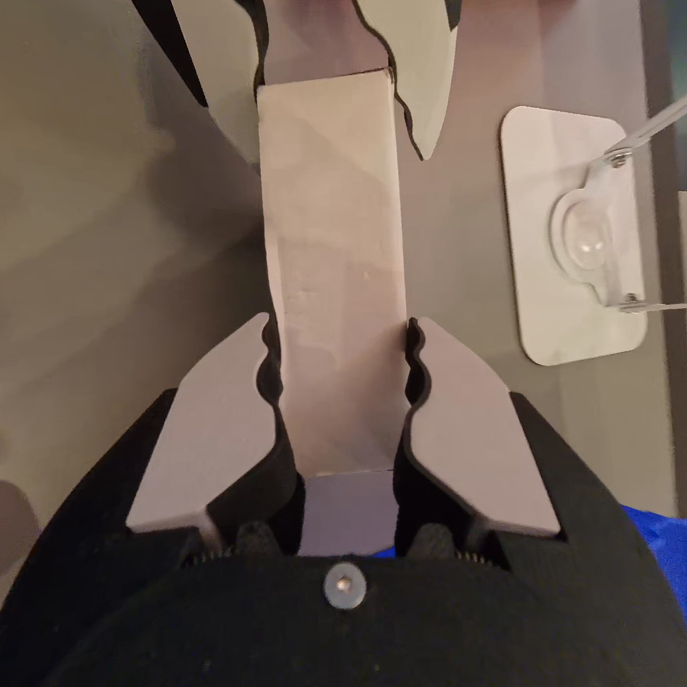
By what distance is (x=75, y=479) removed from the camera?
191mm

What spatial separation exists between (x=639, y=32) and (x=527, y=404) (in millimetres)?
511

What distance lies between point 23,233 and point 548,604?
0.847ft

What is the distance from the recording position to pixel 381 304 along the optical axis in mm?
130

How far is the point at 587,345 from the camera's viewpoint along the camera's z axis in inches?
12.92

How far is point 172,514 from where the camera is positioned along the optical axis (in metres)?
0.06

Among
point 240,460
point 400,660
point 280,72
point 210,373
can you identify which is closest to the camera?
point 400,660

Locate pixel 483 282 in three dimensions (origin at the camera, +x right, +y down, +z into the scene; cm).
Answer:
(11.7, -5.1, 29.1)

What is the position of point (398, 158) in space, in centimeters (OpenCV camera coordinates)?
(4.2, -14.0, 26.5)

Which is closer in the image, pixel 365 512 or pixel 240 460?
pixel 240 460

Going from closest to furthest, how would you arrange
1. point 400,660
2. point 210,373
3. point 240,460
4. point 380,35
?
point 400,660
point 240,460
point 210,373
point 380,35

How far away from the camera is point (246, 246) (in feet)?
0.74

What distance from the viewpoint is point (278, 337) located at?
0.404 feet

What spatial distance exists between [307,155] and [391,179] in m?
0.03

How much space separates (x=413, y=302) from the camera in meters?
0.27

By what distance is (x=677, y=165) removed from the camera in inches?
15.22

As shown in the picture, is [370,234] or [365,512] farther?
[365,512]

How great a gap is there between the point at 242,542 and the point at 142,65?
26.5 centimetres

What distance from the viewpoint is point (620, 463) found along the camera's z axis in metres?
0.35

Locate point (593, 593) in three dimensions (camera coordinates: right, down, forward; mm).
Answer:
(38, 38, 52)

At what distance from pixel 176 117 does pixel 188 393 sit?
20.3 centimetres

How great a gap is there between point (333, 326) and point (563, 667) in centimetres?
10.4

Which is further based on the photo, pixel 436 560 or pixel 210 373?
pixel 210 373
